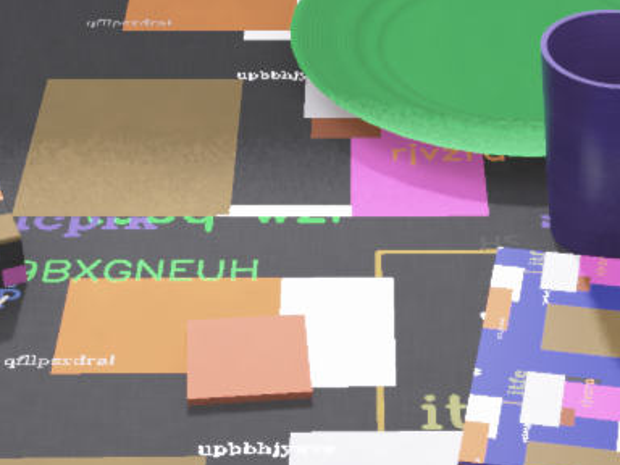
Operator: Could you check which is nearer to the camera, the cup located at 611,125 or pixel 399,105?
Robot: cup located at 611,125
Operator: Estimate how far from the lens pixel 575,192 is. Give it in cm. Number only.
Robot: 86.5
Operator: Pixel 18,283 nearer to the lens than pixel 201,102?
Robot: Yes
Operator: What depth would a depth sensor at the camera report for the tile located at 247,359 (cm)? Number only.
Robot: 82.4
